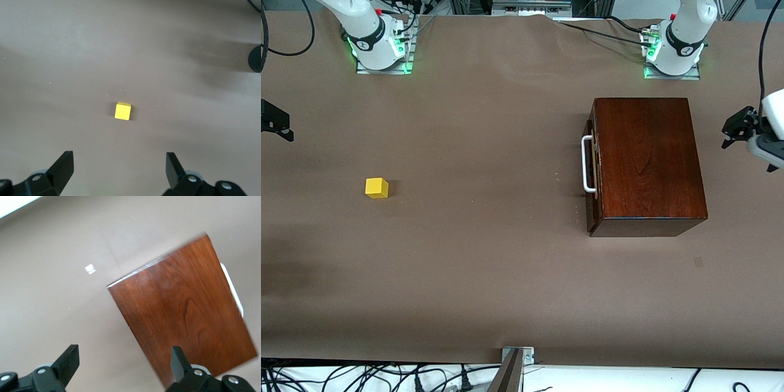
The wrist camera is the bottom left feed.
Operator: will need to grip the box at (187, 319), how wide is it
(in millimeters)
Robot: around 253 mm
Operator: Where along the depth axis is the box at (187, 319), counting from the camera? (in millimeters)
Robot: around 381 mm
